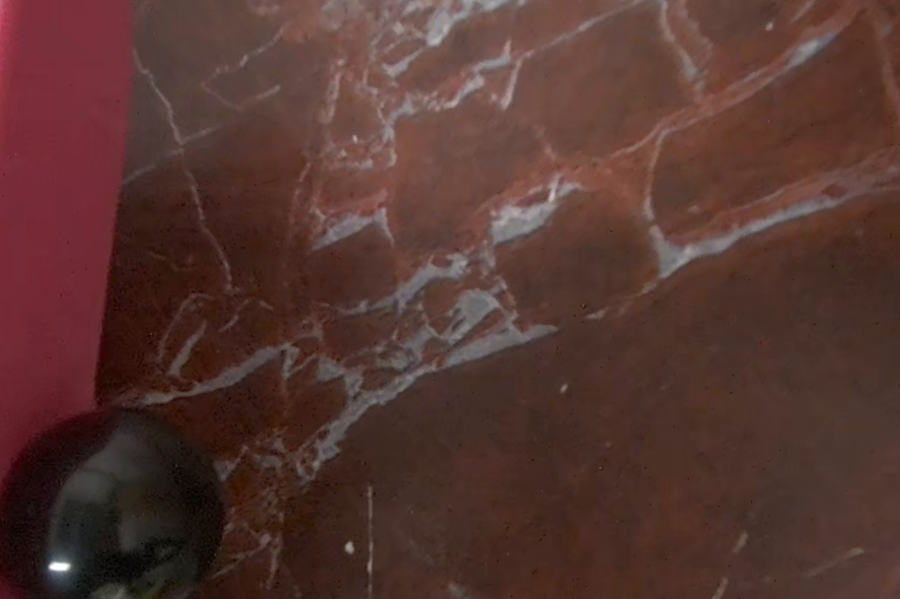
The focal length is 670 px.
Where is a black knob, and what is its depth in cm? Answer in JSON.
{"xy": [111, 513], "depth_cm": 8.6}
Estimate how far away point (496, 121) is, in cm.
13.1
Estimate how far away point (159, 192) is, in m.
0.143
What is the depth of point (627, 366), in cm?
12.3
